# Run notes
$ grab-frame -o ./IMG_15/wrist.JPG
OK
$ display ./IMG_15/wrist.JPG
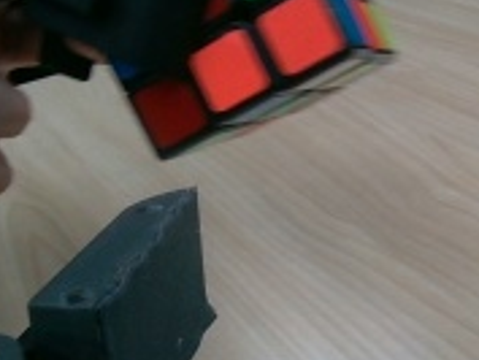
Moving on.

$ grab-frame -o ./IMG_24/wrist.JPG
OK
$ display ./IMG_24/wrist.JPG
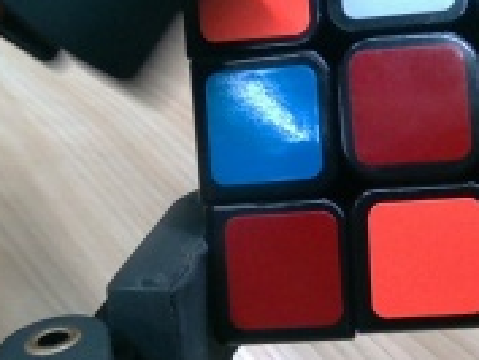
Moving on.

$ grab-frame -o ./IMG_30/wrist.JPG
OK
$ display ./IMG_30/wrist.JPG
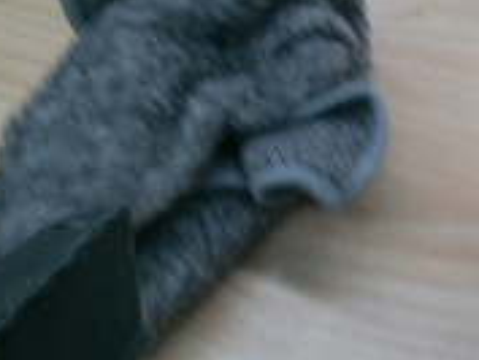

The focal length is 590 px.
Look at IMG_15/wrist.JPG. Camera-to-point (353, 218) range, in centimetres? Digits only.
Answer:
30.4
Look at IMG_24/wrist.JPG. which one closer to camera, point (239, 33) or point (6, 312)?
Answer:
point (239, 33)
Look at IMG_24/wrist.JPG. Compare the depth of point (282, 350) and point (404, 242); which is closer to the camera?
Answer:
point (404, 242)
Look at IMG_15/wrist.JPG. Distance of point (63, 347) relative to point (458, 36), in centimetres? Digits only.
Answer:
49.7
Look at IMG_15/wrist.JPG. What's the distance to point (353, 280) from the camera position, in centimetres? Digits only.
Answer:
26.6
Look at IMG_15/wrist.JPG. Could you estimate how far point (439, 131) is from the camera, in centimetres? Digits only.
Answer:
36.4
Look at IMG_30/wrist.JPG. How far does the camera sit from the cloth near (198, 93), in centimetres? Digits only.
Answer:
18.3
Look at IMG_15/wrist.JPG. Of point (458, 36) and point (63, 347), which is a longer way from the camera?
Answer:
point (458, 36)
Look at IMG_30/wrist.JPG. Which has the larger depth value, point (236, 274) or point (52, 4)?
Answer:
point (52, 4)
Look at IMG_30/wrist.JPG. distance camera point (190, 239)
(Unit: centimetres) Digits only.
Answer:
17.7
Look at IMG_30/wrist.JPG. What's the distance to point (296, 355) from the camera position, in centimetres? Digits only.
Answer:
16.8
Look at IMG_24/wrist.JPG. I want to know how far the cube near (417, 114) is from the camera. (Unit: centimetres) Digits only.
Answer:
7.0
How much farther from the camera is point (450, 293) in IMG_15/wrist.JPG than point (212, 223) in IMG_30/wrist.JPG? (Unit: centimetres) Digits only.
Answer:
6.8
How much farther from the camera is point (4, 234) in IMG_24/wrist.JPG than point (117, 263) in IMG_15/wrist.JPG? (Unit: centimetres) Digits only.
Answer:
18.2
